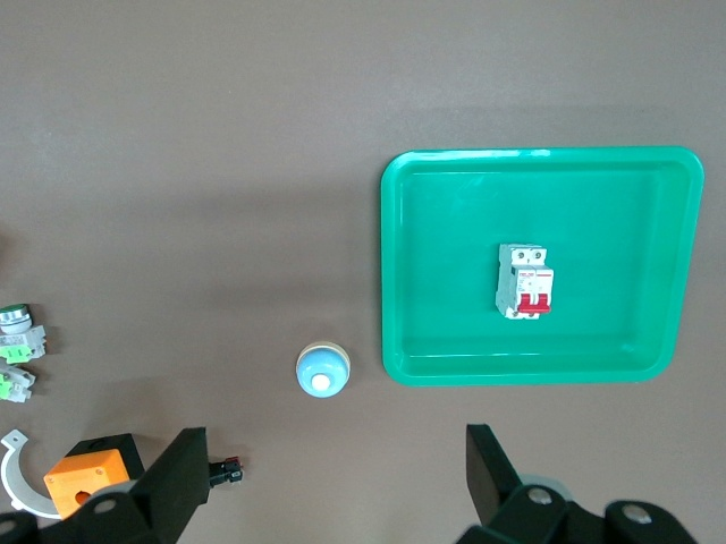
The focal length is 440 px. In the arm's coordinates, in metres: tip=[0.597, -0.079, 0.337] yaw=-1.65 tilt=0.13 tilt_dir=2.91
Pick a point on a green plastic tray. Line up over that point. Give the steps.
Green plastic tray: pixel (610, 212)
Going straight down, the gripper lands at: (358, 253)
Error right in the image ~ 0.279 m
Error up in the image ~ 0.045 m
Image right, in the arm's axes = (cos(yaw), sin(yaw)) = (cos(-1.65), sin(-1.65)) = (-0.079, -0.997)
Image up, in the arm's axes = (-sin(yaw), cos(yaw)) = (0.997, -0.079)
Move = error right * image right + error up * image up = 0.279 * (-0.079, -0.997) + 0.045 * (0.997, -0.079) = (0.023, -0.282) m
Target = tip + move = (0.597, -0.079) + (0.023, -0.282) = (0.620, -0.361) m
Distance to move = sqrt(0.023**2 + (-0.282)**2) = 0.283 m
Lined up before moving (within 0.02 m)? 0.283 >= 0.02, so no
